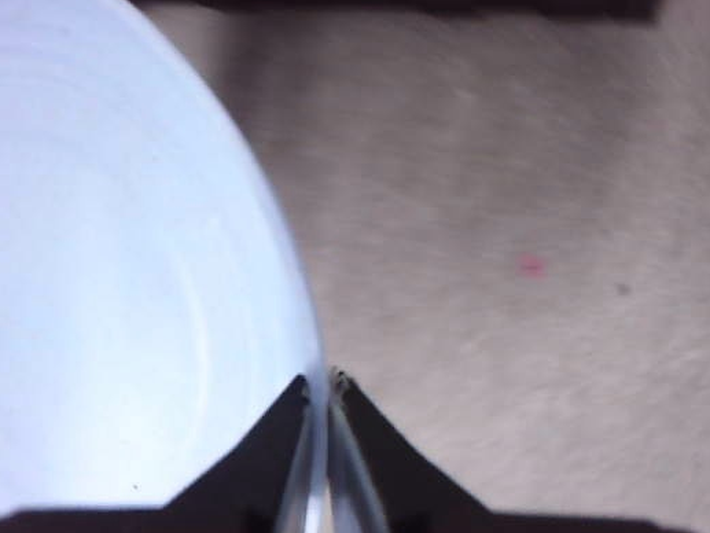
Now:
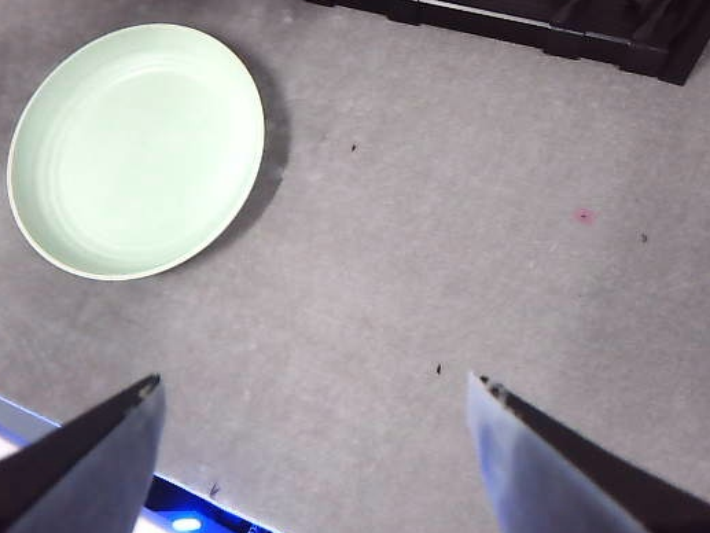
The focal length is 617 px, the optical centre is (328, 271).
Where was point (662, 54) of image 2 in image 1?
[607, 2]
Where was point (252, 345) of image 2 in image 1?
hidden
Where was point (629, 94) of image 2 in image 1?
[572, 64]
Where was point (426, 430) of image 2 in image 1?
out of view
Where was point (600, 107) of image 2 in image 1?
[531, 97]
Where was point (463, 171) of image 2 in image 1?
[358, 229]
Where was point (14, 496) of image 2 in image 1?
on the gripper
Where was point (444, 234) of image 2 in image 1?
[351, 322]
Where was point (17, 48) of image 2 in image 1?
out of view
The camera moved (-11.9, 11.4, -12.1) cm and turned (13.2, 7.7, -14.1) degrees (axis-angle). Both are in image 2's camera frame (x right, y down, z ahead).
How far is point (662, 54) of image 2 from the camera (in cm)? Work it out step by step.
In image 1: (607, 2)
Lens distortion: small
Corrected for the turn = (607, 2) rotated by (-13.2, -7.7, 14.1) degrees = (534, 223)
Shift in y = 223 - 54 = 169 px
Pixels from centre = 223 - 271 = -48 px
Depth = (focal length * move down - pixels from centre * move ahead) / shift = (617 * 11.4 - (-48) * (-12.1)) / 169 = (7033.8 - 580.8) / 169 = 6453 / 169 = 38.2 cm
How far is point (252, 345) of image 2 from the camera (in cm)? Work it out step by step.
In image 1: hidden, so can't triangulate
Estimated depth ≈ 41.6 cm
